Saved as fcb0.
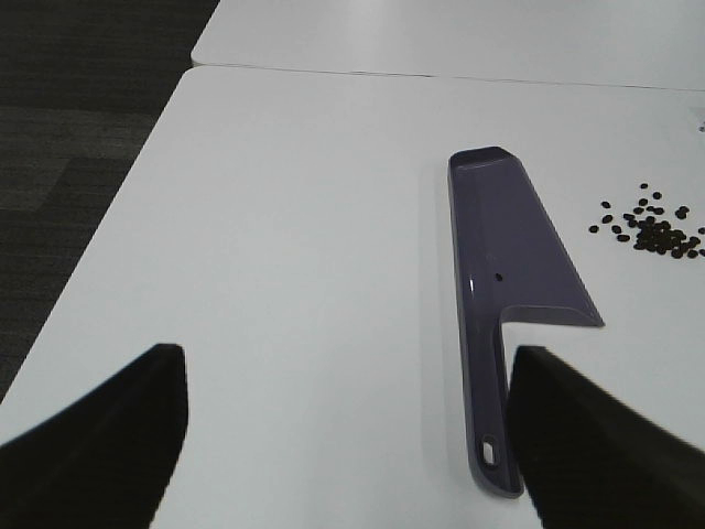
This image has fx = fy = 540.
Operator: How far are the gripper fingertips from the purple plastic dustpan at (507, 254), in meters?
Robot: My estimate: 0.390 meters.
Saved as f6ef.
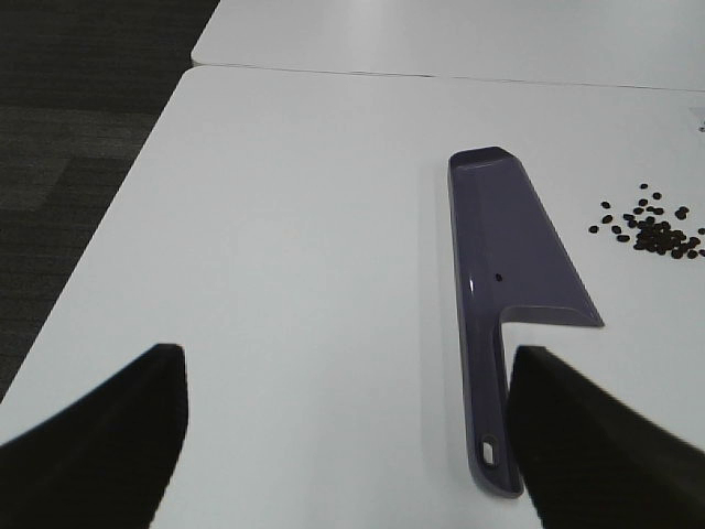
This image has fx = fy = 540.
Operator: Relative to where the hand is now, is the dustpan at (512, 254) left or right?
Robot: Should be right.
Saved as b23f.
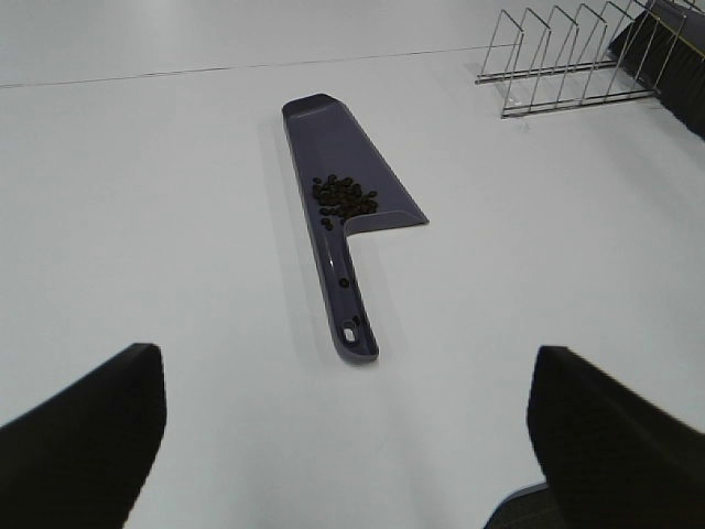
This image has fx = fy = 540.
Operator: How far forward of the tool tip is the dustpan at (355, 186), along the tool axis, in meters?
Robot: 0.419 meters.
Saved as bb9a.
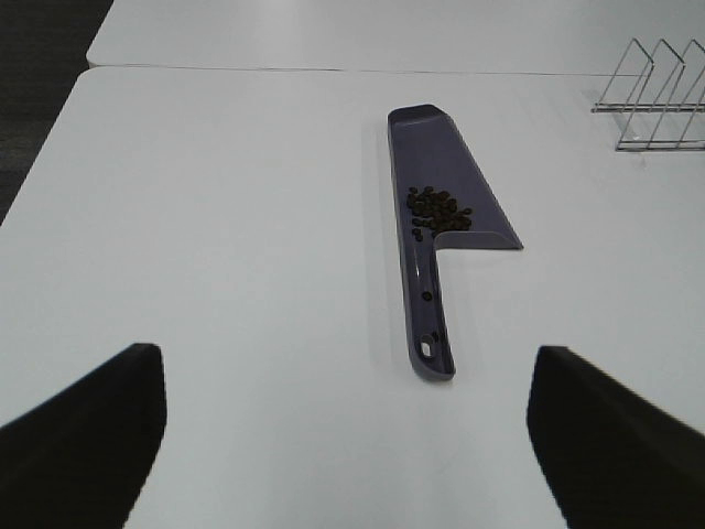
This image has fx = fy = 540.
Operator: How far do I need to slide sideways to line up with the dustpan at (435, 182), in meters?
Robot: Estimate: 0.092 meters right.
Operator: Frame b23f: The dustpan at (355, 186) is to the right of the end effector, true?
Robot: yes
